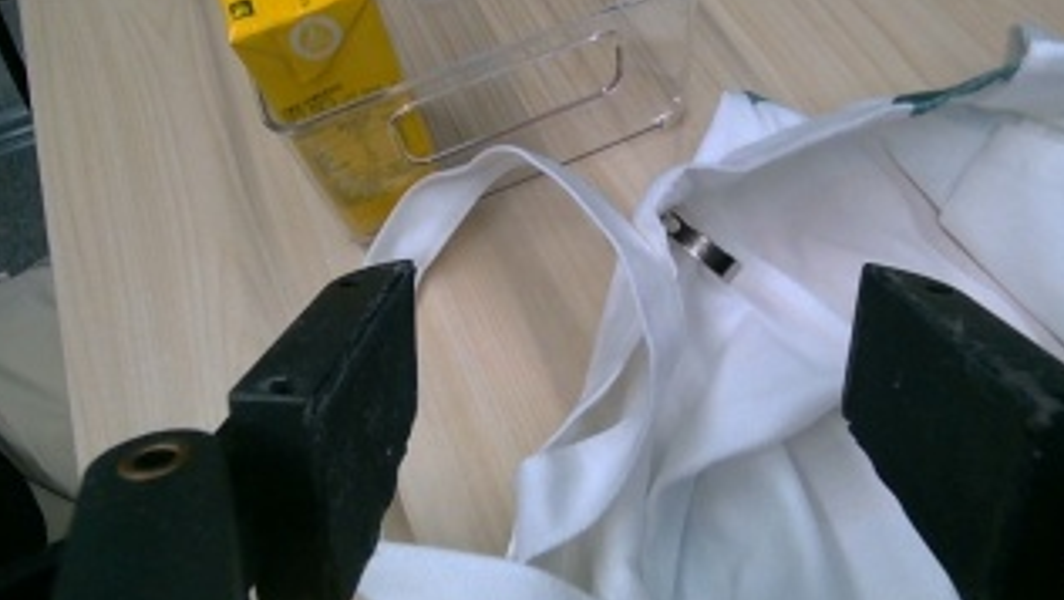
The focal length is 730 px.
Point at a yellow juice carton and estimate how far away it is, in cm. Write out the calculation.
Pixel: (311, 45)
Edge pixels: (258, 82), (385, 29)
Span in pixels = √((385 − 258)² + (82 − 29)²) = 138 px
Actual span ≈ 4.0 cm
Distance from the camera = focal length × actual span / span in pixels = 730 × 4.0 / 138 = 21.2 cm
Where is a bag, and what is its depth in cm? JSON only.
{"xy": [1058, 183], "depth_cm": 23.1}
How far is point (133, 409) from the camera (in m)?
0.271
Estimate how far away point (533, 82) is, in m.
0.333
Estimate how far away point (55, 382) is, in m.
0.373
